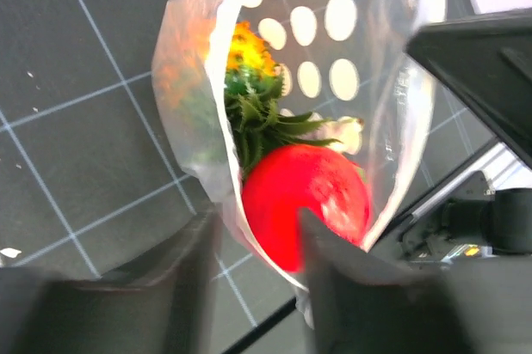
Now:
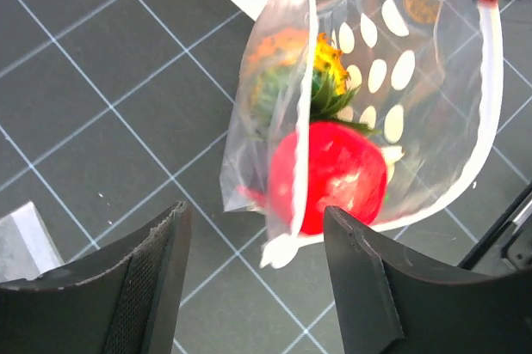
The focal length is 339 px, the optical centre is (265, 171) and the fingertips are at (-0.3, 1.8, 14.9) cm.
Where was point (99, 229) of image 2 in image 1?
[19, 113]
